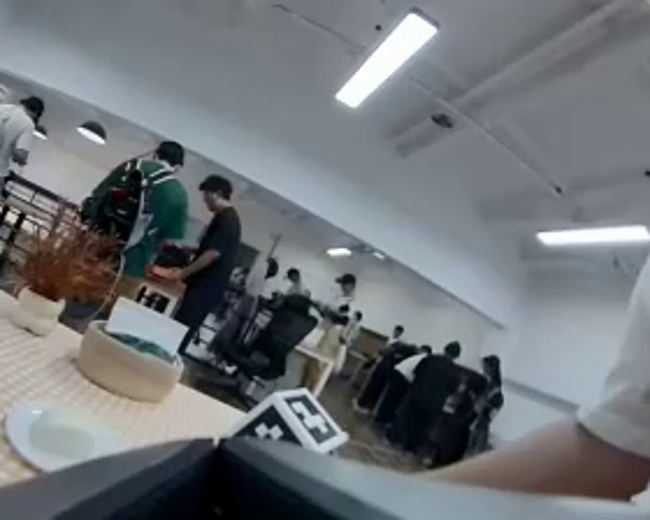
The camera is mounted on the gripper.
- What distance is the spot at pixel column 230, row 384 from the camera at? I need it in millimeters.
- It's about 3211 millimeters away.
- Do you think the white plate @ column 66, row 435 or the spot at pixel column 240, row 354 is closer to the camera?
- The white plate @ column 66, row 435 is nearer the lens.
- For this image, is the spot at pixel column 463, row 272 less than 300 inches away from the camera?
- Yes
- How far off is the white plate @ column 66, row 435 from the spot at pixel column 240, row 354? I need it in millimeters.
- Roughly 2636 millimeters.
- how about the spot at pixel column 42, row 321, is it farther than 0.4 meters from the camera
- Yes
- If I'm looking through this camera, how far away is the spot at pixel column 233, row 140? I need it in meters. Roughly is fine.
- Looks like 3.75 meters.
